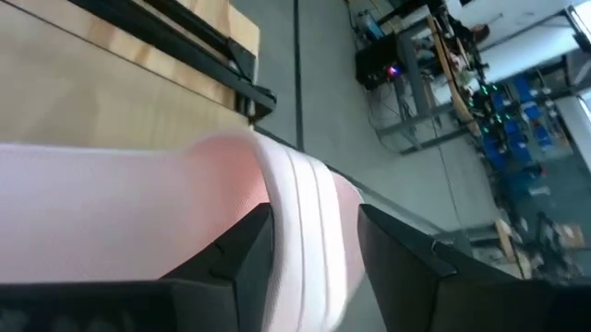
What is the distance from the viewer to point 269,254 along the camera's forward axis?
0.091 metres

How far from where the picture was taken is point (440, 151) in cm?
470.4

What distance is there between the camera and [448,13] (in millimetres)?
3480

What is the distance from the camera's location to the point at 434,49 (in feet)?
10.341

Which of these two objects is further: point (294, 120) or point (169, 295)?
point (294, 120)

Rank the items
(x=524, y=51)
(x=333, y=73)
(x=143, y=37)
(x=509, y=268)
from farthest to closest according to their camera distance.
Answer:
(x=524, y=51) > (x=333, y=73) > (x=509, y=268) > (x=143, y=37)

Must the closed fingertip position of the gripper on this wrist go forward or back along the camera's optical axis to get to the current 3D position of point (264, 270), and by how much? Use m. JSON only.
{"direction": "back", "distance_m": 0.024}

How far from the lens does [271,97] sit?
0.513m

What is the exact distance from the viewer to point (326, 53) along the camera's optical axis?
2.902m

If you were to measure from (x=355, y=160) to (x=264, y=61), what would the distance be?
1114mm

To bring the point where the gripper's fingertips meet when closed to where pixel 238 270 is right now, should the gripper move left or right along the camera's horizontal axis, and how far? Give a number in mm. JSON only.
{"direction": "left", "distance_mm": 22}

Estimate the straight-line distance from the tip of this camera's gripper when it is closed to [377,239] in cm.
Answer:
2.5

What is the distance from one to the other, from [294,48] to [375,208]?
100.26 inches

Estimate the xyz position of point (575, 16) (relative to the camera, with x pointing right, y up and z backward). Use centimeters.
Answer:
(303.7, 160.1, -323.4)

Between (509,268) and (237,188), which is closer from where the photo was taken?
(237,188)

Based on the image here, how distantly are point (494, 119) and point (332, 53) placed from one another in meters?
1.834

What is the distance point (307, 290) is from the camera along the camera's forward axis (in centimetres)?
10.9

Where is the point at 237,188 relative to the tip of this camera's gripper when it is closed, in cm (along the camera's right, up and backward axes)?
(-3.8, 0.7, -3.4)

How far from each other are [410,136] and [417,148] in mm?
227

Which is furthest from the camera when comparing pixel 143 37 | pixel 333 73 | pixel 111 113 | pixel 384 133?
pixel 384 133

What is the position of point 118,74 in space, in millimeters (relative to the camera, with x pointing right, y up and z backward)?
(-210, 107, -355)

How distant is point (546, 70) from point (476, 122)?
239.9 cm

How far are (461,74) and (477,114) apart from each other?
0.449 m

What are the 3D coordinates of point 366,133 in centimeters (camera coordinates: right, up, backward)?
(69.6, 30.2, -295.6)

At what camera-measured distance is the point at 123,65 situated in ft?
1.190

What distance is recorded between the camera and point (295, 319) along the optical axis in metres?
0.106

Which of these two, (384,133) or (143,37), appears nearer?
(143,37)
